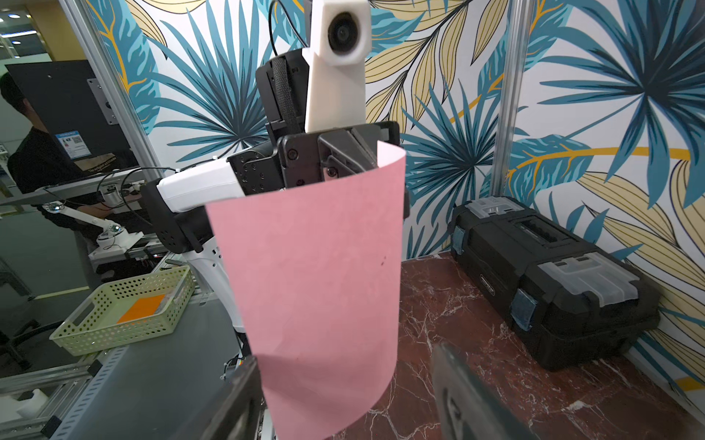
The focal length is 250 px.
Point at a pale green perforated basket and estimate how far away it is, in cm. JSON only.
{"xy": [89, 332], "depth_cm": 66.9}
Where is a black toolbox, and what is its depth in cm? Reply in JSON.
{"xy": [576, 301], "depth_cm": 43.3}
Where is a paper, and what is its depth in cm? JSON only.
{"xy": [72, 142], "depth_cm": 68.9}
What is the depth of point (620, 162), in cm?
49.2
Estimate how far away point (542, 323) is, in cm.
47.4
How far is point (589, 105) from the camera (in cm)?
52.8
